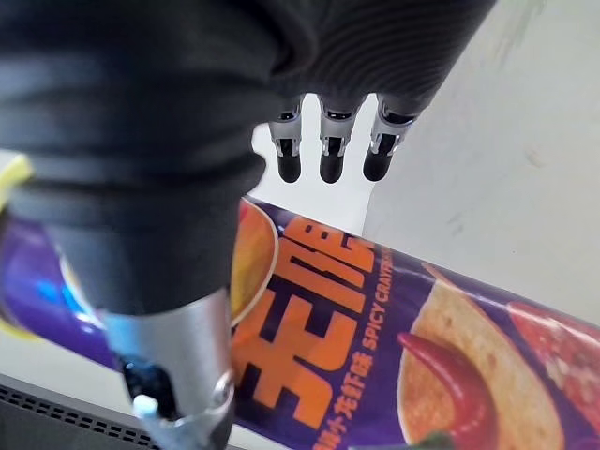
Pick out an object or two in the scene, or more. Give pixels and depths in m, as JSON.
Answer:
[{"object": "can", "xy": [395, 347], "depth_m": 0.081}]

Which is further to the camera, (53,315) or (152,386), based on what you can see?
(53,315)

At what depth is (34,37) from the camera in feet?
0.12

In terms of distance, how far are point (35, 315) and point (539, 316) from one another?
155mm

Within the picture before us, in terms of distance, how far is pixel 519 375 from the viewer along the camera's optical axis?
81mm

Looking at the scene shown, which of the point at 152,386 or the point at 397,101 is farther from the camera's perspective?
the point at 397,101

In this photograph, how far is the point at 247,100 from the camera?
0.05 meters

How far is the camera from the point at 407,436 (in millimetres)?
75

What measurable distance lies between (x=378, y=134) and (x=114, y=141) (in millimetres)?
122

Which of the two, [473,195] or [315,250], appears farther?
[473,195]

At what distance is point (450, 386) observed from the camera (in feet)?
0.26

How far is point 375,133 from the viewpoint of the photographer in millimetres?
140

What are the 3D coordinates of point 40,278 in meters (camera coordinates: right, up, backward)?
(-0.073, -0.013, -0.082)

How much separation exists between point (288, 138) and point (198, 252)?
111 mm

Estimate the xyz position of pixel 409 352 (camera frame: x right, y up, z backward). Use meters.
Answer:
(0.033, -0.033, -0.081)

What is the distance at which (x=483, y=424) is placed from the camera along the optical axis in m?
0.07

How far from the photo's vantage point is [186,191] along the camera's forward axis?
4.9 cm
